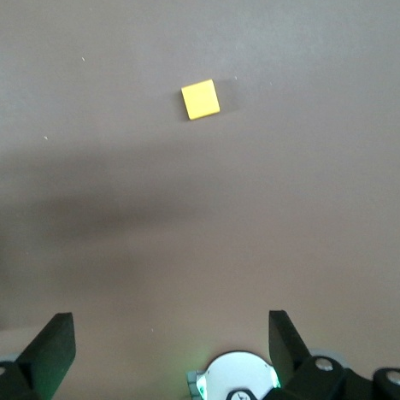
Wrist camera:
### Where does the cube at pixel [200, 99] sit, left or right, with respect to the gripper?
Right.

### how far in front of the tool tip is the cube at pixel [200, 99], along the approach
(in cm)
37.4 cm.

